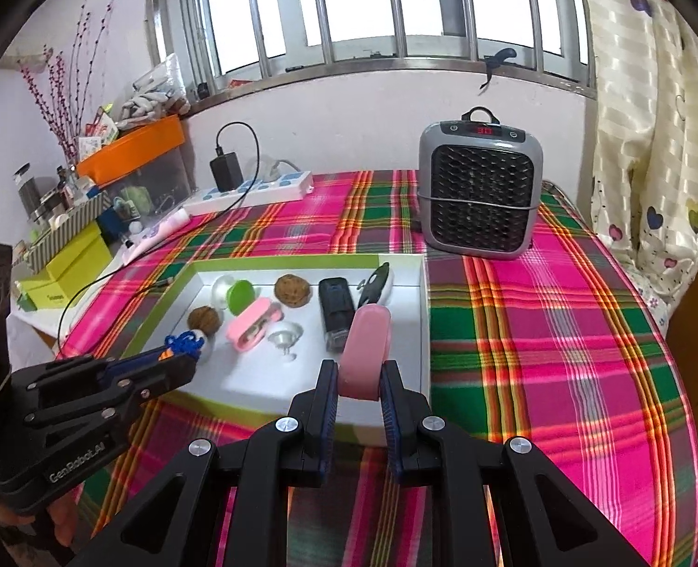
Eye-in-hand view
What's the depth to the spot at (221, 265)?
10.6 inches

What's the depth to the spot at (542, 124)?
16.1 inches

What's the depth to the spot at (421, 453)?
2.7 inches

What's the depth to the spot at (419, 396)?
3.6 inches

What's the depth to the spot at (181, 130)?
19.9 inches

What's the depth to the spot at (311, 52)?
17.4 inches

